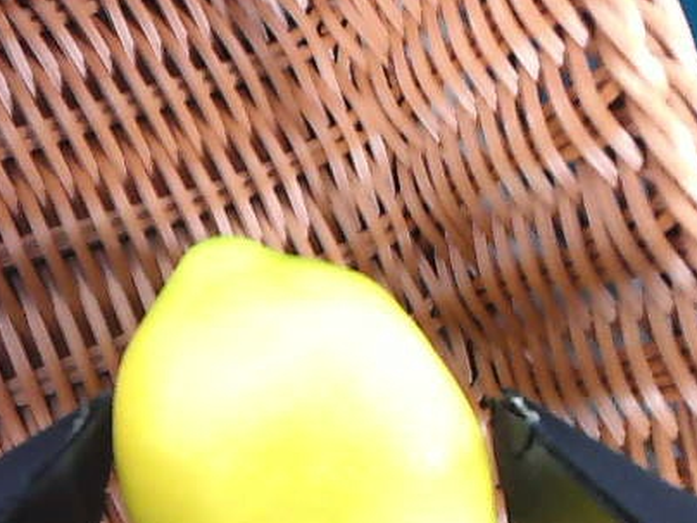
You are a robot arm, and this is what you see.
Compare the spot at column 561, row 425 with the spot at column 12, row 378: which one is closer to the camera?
spot at column 561, row 425
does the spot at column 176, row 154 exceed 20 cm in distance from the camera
No.
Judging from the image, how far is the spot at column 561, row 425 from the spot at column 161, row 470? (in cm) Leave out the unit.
5.4
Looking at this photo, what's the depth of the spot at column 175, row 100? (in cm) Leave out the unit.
16.4
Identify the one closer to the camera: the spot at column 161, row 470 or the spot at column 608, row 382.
spot at column 161, row 470
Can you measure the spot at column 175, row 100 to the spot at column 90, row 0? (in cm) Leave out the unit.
2.7
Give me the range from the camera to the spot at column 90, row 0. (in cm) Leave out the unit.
16.3
